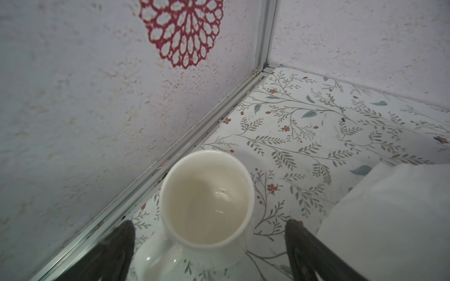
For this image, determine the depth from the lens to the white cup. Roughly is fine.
0.21 m
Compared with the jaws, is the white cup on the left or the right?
Left
